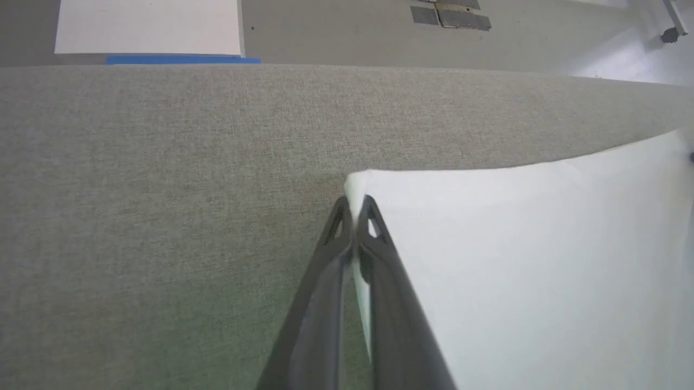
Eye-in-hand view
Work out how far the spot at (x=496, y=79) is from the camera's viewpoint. Looks like 20.2 centimeters.
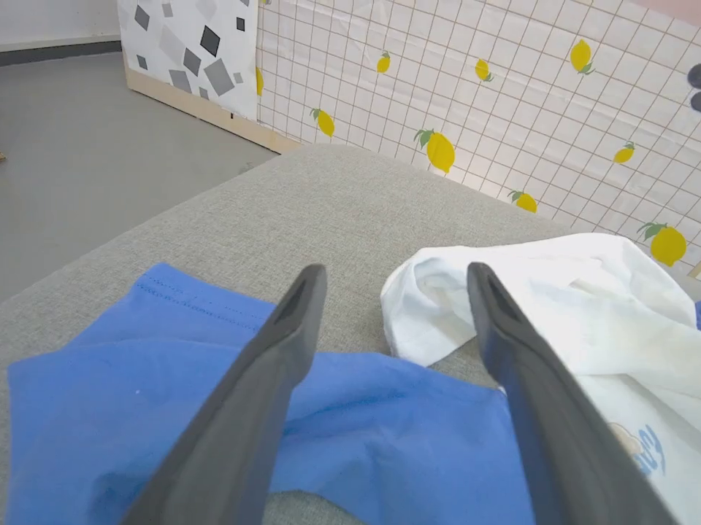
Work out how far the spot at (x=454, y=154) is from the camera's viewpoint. Looks like 87.4 centimeters.
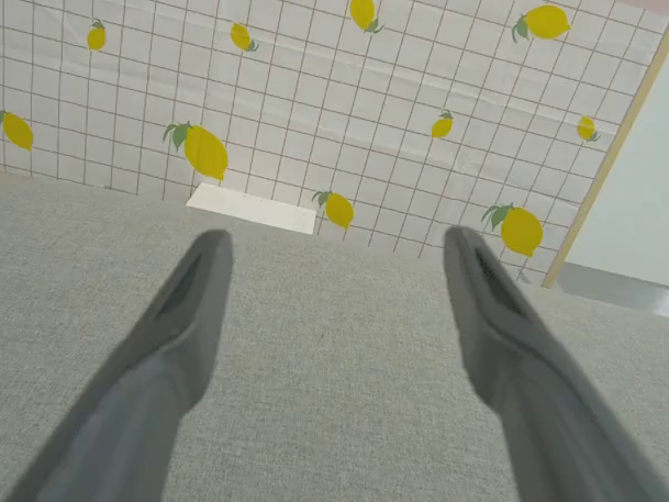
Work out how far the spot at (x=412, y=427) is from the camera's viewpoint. Looks like 29.4 centimeters.
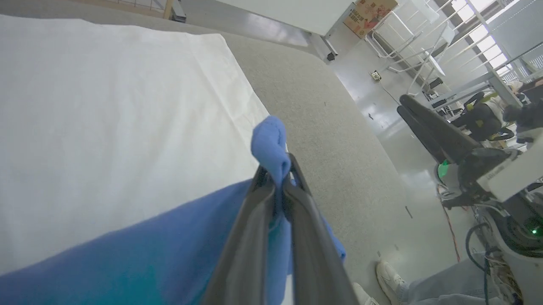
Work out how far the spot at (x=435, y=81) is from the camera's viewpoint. Looks like 295.6 centimeters.
